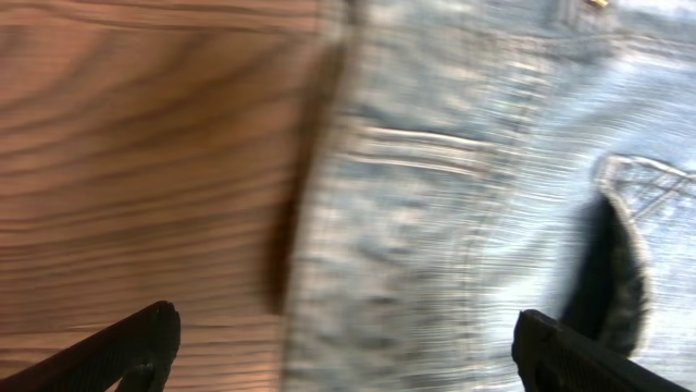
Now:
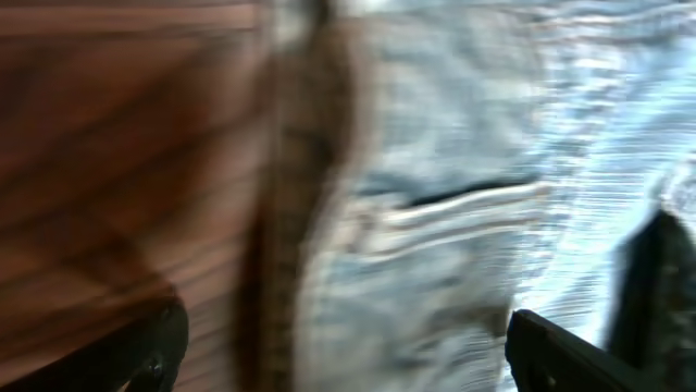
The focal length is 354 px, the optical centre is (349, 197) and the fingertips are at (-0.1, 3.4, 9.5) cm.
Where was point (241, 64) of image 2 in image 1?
[304, 53]
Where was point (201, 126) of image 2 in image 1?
[275, 89]
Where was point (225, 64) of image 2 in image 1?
[295, 53]
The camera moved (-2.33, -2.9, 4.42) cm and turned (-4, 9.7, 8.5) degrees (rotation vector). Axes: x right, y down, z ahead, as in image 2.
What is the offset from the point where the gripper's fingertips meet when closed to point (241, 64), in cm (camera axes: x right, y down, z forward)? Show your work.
In image 1: (304, 53)
Lens distortion: small
Without the rotation = (304, 53) rotated by (4, -9.7, -8.5) degrees = (214, 30)
Disparity in y = 30 − 64 = -34 px
Pixels from centre = 30 − 197 = -167 px
Depth = (focal length × move down − pixels from centre × move ahead) / disparity = (354 × (-2.9) − (-167) × 4.42) / (-34) = (-1026.6 − (-738.14)) / (-34) = -288.46 / (-34) = 8.5 cm
Right of the camera = (x − centre x) × depth / focal length = (241 − 349) × 8.5 / 354 = -2.6 cm
Down from the camera = (y − centre y) × depth / focal length = (64 − 197) × 8.5 / 354 = -3.2 cm
From the fingertips = (right, down, depth) − fingertips = (-2.6, -3.2, 8.5) − (-0.1, 3.4, 9.5) = (-2.5, -6.6, -1.0) cm
Is that point where the fingertips would close? no
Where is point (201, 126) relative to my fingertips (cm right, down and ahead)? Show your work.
In image 1: (275, 89)
Lens distortion: small
Without the rotation = (275, 89) rotated by (4, -9.7, -8.5) degrees = (188, 72)
Disparity in y = 72 − 126 = -54 px
Pixels from centre = 72 − 197 = -125 px
Depth = (focal length × move down − pixels from centre × move ahead) / disparity = (354 × (-2.9) − (-125) × 4.42) / (-54) = (-1026.6 − (-552.5)) / (-54) = -474.1 / (-54) = 8.8 cm
Right of the camera = (x − centre x) × depth / focal length = (201 − 349) × 8.8 / 354 = -3.7 cm
Down from the camera = (y − centre y) × depth / focal length = (126 − 197) × 8.8 / 354 = -1.8 cm
From the fingertips = (right, down, depth) − fingertips = (-3.7, -1.8, 8.8) − (-0.1, 3.4, 9.5) = (-3.6, -5.2, -0.7) cm
Is that point where the fingertips would close? no
